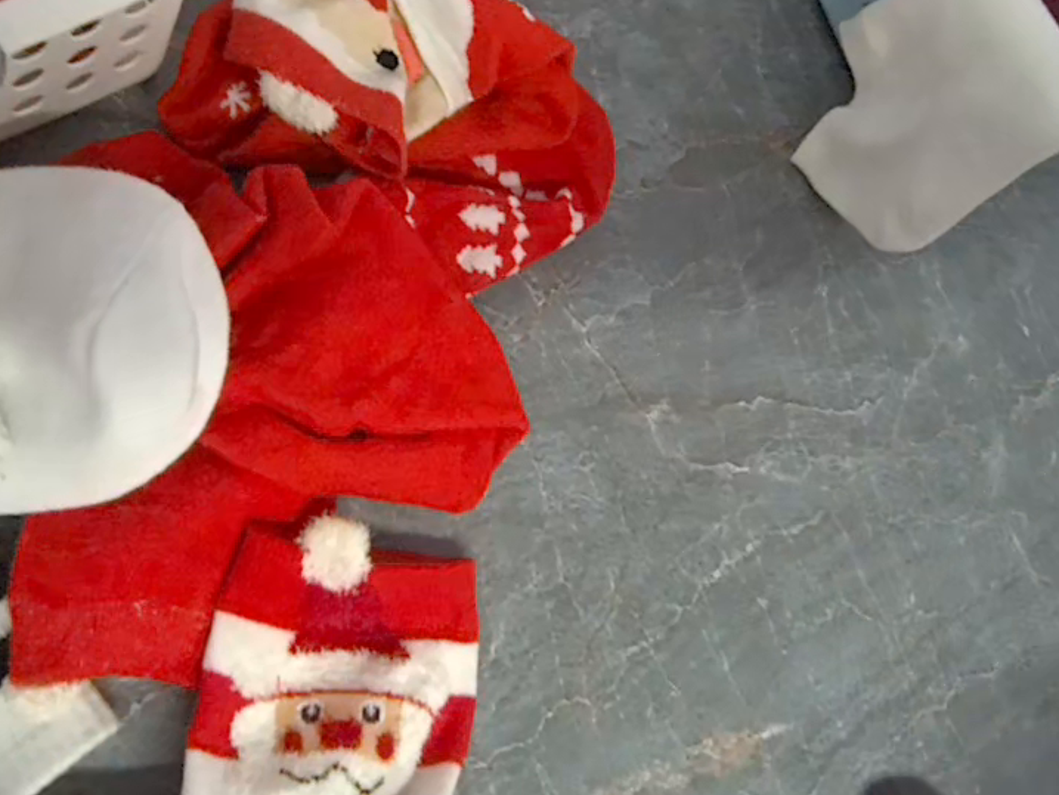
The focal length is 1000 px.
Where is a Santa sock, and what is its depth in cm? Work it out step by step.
Position in the image: (327, 749)
Endpoints: (197, 718), (462, 764)
Size in the image = sqrt((462 - 197)**2 + (764 - 718)**2) = 269 px
Actual size ~ 7.4 cm
Distance from the camera = focal length * actual size / size in the image = 1000 * 7.4 / 269 = 27.5 cm
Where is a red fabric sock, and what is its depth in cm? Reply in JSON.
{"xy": [367, 398], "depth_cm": 26.9}
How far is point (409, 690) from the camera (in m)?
0.27
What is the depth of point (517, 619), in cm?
30.1
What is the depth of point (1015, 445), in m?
0.40
